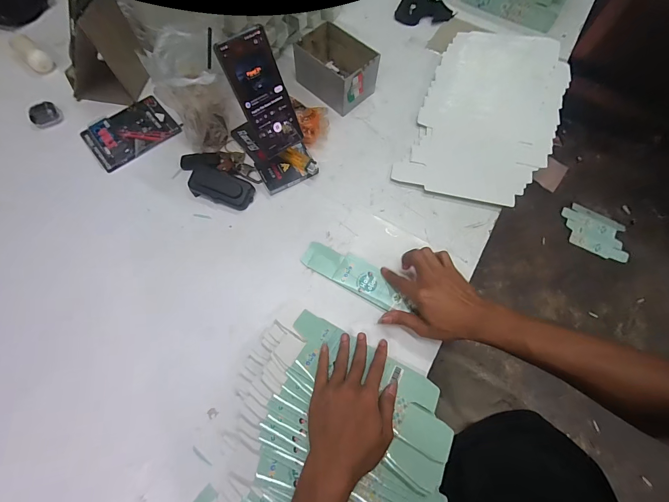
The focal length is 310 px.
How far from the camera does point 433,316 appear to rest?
0.409m

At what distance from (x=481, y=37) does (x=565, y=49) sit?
0.207 metres

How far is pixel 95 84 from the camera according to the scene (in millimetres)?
581

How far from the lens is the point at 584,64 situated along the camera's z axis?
4.660 ft

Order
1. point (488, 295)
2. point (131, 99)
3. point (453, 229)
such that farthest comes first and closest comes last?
point (488, 295) → point (131, 99) → point (453, 229)

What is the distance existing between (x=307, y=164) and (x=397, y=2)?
527 mm

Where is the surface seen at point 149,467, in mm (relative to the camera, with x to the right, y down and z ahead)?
(-238, 277, 399)

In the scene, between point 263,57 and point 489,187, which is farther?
point 489,187

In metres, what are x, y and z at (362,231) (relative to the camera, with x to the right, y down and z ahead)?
(0.048, -0.033, 0.525)

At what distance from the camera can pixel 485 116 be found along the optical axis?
0.606m

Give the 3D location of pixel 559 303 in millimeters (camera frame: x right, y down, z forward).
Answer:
(832, 194, 1150)

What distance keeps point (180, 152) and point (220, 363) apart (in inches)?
15.23

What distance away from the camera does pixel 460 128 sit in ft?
1.972

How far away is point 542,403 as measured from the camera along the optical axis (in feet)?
3.399

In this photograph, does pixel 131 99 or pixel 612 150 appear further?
pixel 612 150

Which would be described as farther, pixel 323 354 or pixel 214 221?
pixel 214 221

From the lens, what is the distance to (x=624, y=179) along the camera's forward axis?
1.376 m

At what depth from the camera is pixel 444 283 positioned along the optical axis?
0.421 metres

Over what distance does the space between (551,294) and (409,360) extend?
3.307 feet

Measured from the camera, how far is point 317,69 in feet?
1.936

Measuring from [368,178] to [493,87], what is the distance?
32.8 cm

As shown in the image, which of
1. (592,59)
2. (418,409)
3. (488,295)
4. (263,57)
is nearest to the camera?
(418,409)

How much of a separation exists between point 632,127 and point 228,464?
74.02 inches
